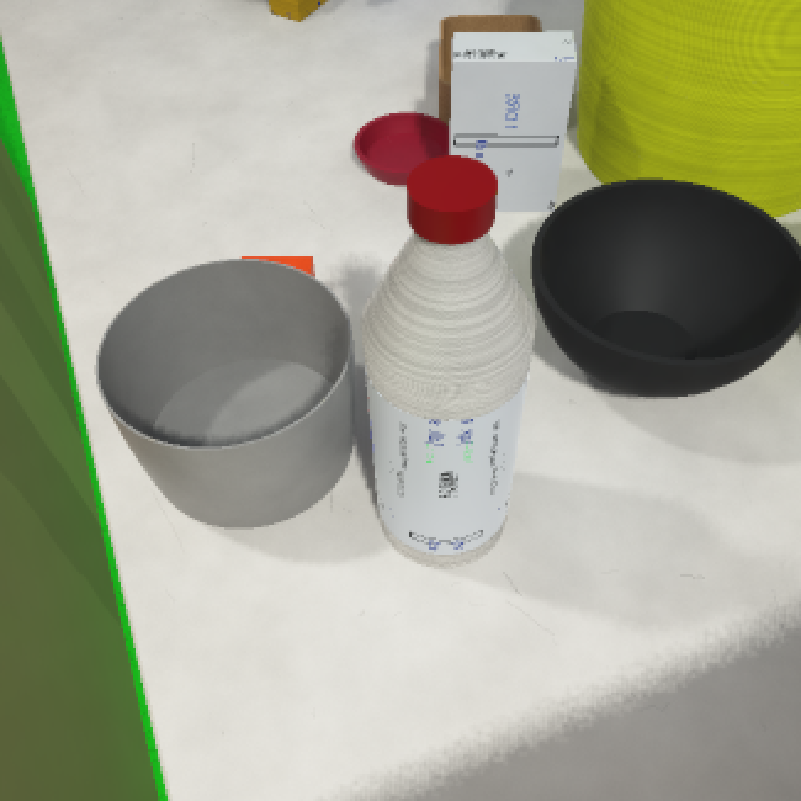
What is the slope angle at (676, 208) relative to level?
About 77 deg
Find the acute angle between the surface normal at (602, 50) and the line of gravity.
About 86 deg
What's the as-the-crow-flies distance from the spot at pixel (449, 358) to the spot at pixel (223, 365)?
About 0.237 m
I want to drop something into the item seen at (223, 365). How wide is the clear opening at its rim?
About 0.125 m
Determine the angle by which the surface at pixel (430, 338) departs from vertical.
About 27 deg
